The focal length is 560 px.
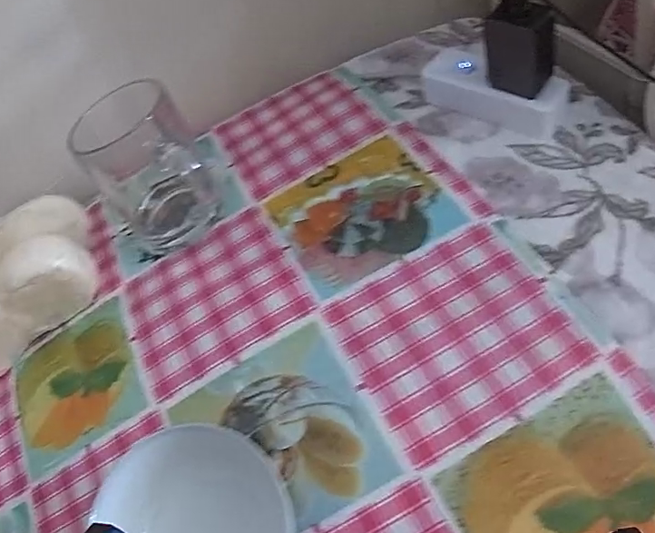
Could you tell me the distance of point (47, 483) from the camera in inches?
13.31

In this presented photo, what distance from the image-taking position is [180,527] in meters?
0.266

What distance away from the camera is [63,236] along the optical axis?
1.347ft

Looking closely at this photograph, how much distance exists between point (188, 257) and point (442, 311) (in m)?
0.204

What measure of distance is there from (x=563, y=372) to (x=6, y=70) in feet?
1.677

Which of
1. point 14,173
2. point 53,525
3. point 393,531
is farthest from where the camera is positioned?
point 14,173

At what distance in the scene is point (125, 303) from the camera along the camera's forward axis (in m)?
0.412

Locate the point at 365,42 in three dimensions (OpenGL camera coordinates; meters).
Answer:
(0.037, 0.245, -0.572)

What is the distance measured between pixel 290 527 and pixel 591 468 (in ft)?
0.515

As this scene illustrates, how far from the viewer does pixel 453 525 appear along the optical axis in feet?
0.835

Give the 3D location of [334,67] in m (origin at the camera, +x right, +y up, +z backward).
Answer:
(0.005, 0.216, -0.578)

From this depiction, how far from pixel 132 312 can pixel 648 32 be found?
1.550 feet

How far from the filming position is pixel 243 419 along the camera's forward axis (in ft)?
1.064

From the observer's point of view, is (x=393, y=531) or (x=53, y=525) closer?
(x=393, y=531)

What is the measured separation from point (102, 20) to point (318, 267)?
1.027 ft

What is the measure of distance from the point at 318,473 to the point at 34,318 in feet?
0.865

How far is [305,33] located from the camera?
54.0 cm

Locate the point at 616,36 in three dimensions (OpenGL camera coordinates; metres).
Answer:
(0.298, 0.259, -0.505)

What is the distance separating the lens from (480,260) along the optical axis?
0.347 m

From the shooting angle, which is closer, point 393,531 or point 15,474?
point 393,531

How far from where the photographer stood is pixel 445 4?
57.5cm

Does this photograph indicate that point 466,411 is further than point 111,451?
No

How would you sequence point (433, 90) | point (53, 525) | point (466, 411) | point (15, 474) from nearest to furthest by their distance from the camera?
point (466, 411), point (53, 525), point (15, 474), point (433, 90)
